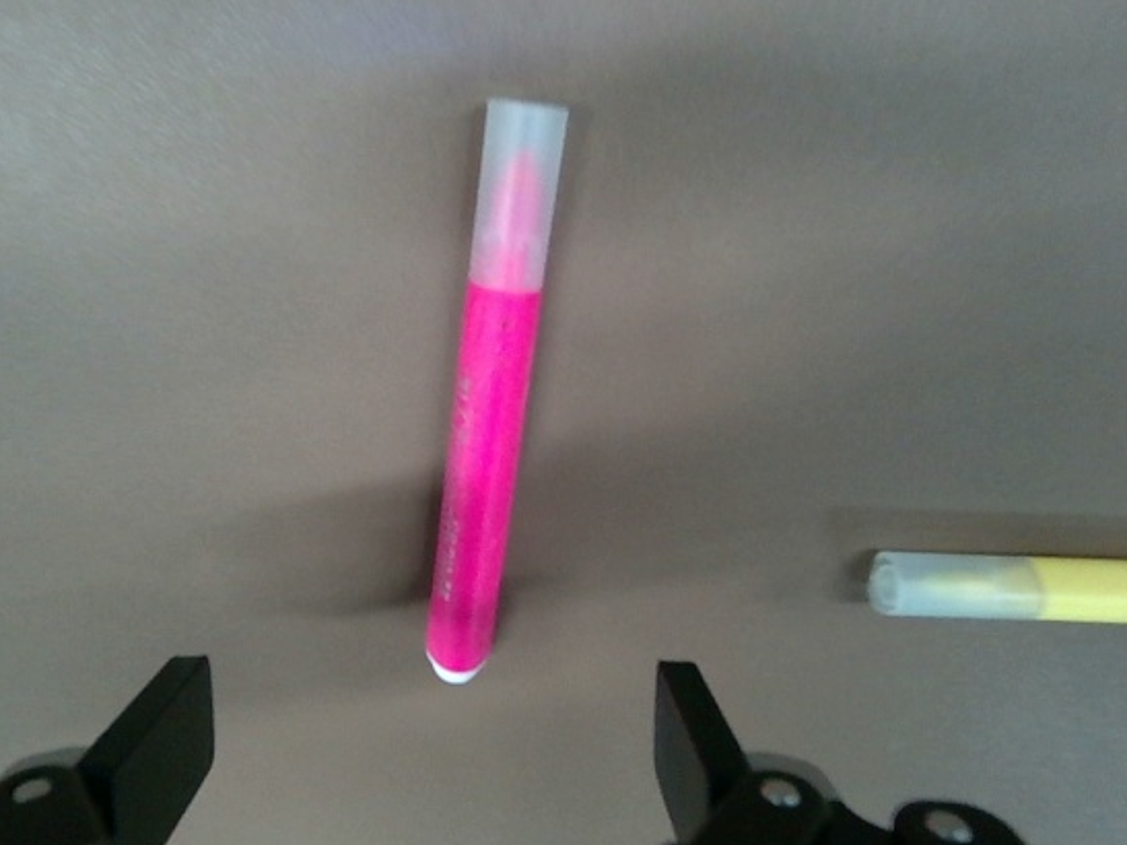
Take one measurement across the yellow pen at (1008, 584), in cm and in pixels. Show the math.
True size ≈ 1.5 cm
Edge pixels: (1007, 619), (1010, 555)
Apparent size = √((1010 − 1007)² + (619 − 555)²) = 64 px
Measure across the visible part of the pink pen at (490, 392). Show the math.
True size ≈ 1.6 cm
Edge pixels: (454, 388), (528, 398)
Apparent size = √((528 − 454)² + (398 − 388)²) = 75 px
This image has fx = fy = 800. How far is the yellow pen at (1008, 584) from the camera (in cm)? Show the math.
Depth = focal length × true size / apparent size = 800 × 1.5 / 64 = 18.8 cm
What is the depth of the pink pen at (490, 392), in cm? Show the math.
Depth = focal length × true size / apparent size = 800 × 1.6 / 75 = 17.1 cm
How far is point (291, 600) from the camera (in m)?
0.196
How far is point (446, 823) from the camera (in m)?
0.222
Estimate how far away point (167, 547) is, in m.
0.190
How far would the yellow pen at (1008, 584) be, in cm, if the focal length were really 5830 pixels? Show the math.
Depth = focal length × true size / apparent size = 5830 × 1.5 / 64 = 136.6 cm
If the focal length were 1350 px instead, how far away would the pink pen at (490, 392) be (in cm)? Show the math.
Depth = focal length × true size / apparent size = 1350 × 1.6 / 75 = 28.8 cm
